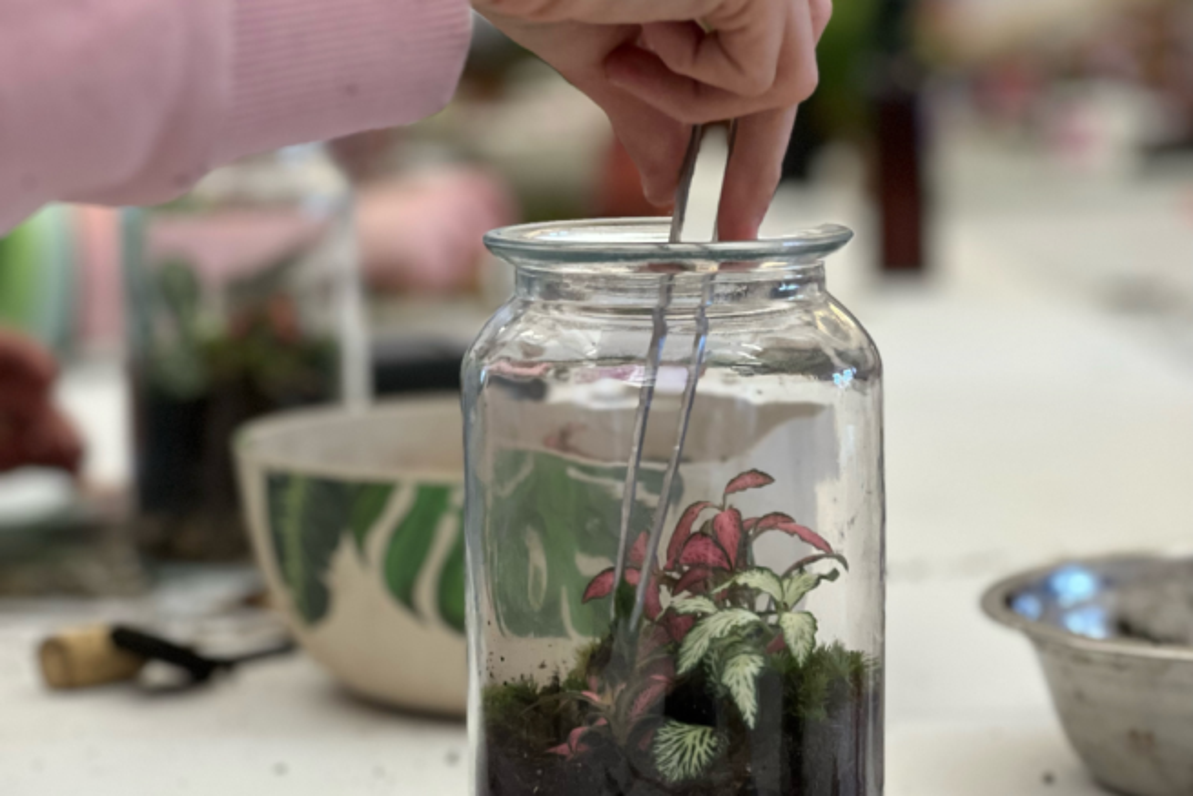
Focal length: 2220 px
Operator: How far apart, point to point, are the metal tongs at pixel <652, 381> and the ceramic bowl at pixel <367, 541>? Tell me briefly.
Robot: About 8.1 inches, straight-line.
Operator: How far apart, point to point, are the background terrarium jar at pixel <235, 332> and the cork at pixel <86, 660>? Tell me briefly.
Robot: About 8.6 inches, straight-line.
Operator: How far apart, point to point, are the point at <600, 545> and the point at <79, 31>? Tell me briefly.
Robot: About 8.6 inches, straight-line.
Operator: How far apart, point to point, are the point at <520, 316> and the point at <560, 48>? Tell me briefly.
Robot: About 3.4 inches, straight-line.
